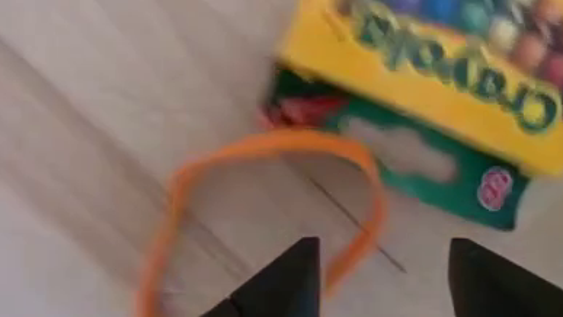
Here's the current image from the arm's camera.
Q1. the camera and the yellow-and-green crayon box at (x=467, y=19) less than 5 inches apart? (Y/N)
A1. Y.

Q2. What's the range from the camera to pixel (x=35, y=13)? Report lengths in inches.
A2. 4 inches.

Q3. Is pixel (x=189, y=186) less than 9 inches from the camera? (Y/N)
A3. Y.

